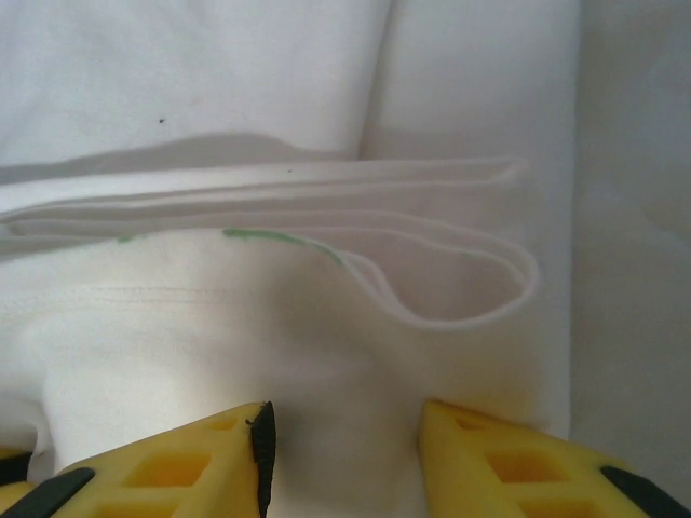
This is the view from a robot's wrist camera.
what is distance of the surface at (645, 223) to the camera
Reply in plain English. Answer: The estimated depth of the surface at (645, 223) from the camera is 8.3 cm.
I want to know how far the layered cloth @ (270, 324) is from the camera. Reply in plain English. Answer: In this image, the depth of the layered cloth @ (270, 324) is roughly 10.4 cm.
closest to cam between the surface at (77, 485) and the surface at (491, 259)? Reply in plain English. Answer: From the camera's viewpoint, the closer of the surface at (77, 485) and the surface at (491, 259) is the surface at (77, 485).
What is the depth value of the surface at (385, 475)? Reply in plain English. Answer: Looking through the camera, the surface at (385, 475) is about 9.8 cm away.
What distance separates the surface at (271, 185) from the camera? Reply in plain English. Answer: The range from the camera to the surface at (271, 185) is 11.4 cm.
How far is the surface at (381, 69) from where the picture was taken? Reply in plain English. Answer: From the lens, the surface at (381, 69) is about 10.7 cm away.
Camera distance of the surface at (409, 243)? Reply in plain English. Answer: The estimated depth of the surface at (409, 243) from the camera is 10.0 cm.
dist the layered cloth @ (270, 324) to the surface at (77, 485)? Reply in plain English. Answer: Straight-line distance, the layered cloth @ (270, 324) to the surface at (77, 485): 5.1 cm.
